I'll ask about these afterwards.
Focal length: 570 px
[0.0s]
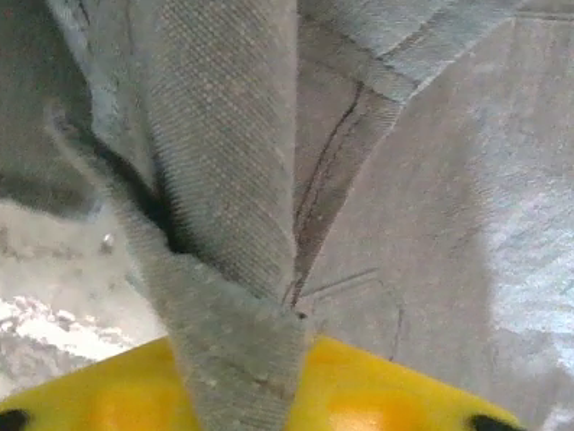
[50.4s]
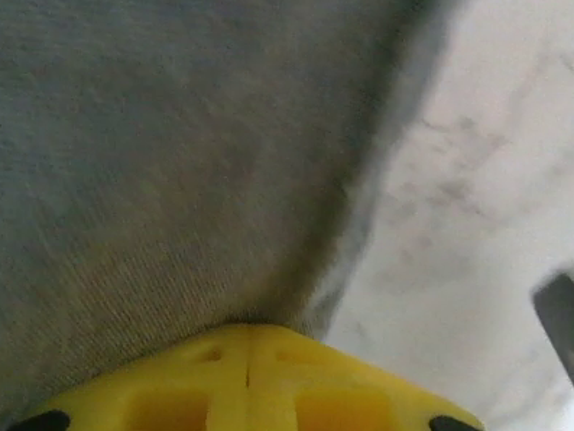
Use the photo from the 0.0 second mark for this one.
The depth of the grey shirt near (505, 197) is six inches.
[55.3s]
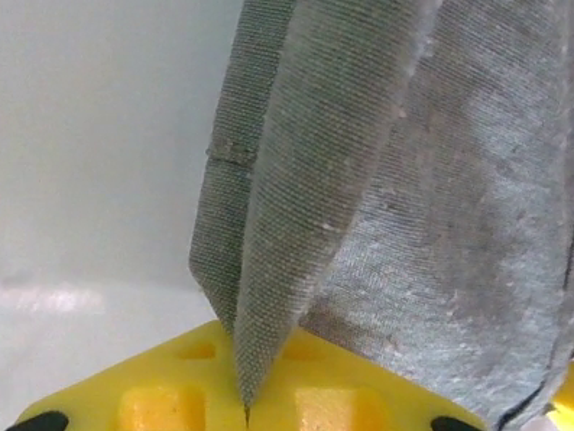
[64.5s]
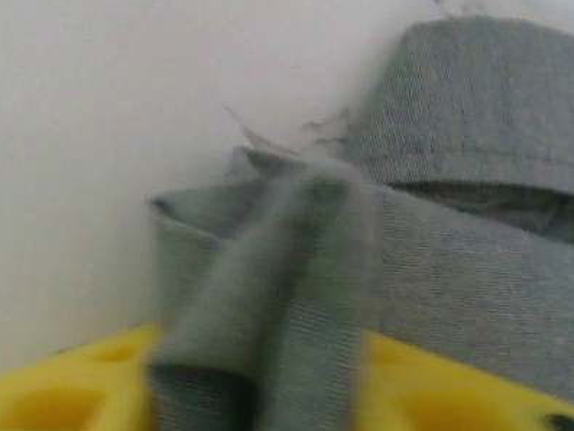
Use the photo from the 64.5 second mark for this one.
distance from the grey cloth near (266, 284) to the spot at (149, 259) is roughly one inch
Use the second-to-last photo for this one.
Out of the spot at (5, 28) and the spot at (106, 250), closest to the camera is the spot at (5, 28).
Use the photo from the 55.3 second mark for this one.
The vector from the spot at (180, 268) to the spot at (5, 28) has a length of three inches.
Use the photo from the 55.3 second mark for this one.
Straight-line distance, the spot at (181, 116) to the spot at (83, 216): one inch.
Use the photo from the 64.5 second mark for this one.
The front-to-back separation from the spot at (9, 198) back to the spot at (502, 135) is one inch.
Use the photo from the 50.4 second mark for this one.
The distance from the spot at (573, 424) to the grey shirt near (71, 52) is eleven inches.
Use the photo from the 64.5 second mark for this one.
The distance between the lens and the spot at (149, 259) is four inches.
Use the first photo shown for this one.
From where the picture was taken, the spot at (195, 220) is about three inches away.
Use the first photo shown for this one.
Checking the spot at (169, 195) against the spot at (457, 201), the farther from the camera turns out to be the spot at (457, 201).
